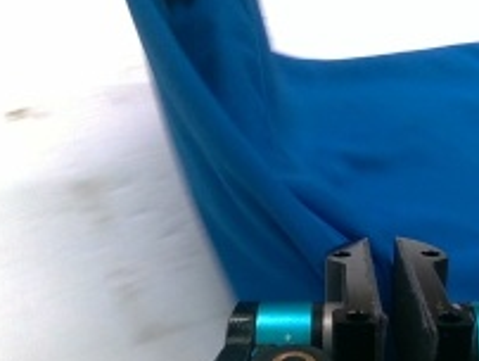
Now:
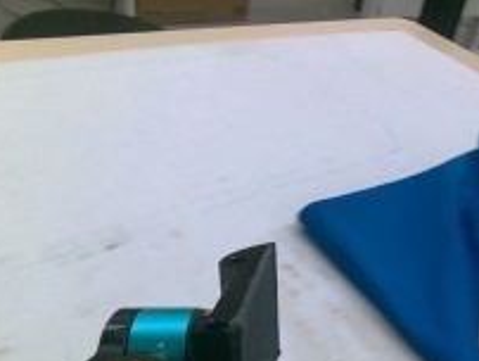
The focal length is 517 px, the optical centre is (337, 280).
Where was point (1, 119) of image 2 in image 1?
out of view
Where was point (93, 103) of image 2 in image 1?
out of view
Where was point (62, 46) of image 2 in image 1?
out of view
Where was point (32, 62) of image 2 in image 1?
out of view
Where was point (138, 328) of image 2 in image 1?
on the gripper
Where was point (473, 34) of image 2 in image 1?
out of view
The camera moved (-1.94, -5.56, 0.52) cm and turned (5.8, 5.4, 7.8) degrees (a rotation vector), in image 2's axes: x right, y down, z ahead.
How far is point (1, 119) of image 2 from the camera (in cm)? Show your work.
In image 1: out of view, so can't triangulate
Depth by eye ≈ 30.4 cm
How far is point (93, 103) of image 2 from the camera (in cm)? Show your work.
In image 1: out of view, so can't triangulate
Depth by eye ≈ 33.8 cm
